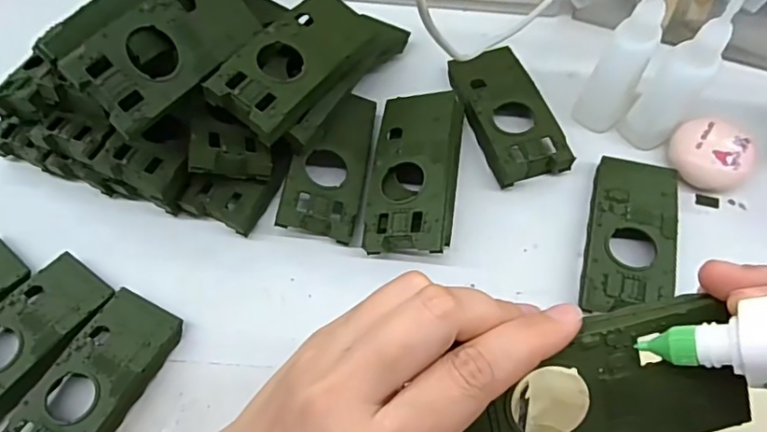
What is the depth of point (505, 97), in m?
0.341
